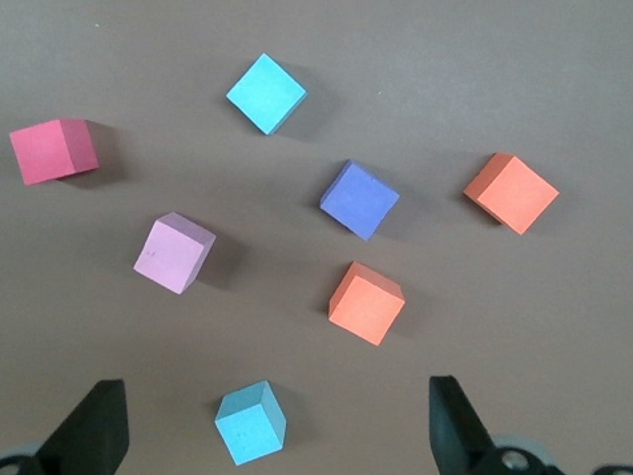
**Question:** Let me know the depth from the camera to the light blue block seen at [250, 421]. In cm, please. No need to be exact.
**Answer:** 58 centimetres

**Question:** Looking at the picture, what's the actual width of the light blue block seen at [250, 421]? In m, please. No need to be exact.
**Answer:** 0.08 metres

